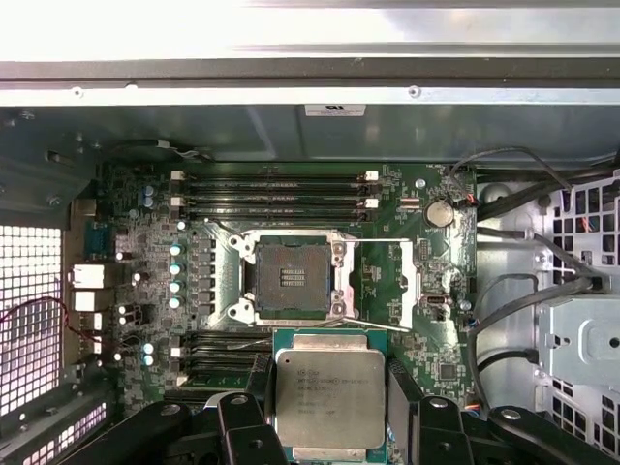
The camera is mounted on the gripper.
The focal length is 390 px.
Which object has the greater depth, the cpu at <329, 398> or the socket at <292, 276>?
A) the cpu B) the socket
B
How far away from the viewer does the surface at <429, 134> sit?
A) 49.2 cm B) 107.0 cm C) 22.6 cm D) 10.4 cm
C
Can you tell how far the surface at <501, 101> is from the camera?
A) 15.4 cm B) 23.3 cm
A
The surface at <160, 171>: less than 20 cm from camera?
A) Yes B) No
B
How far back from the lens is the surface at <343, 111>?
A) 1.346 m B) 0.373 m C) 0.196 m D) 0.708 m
C
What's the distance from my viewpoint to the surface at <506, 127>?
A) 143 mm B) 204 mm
B
